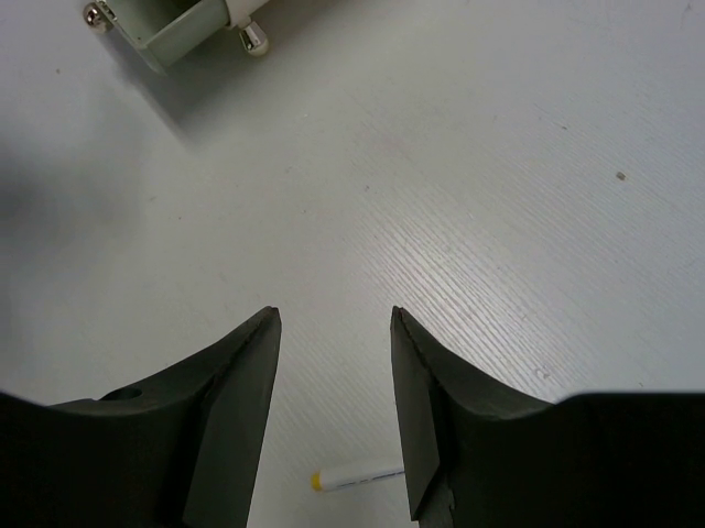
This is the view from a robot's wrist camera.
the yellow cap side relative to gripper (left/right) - Left
